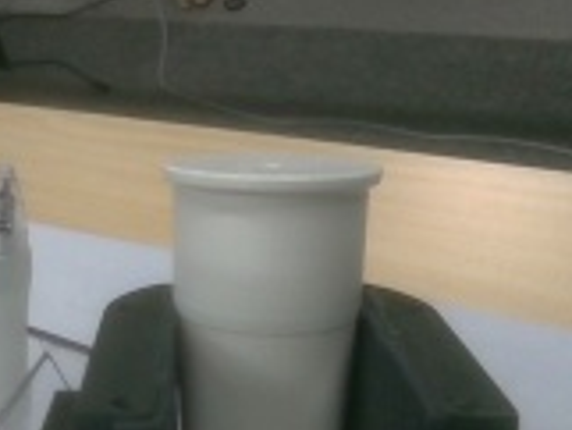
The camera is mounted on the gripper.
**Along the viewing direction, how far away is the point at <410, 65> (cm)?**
153.7 cm

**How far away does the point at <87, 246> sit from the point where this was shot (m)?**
0.320 m

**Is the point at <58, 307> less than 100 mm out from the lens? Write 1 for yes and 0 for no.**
0

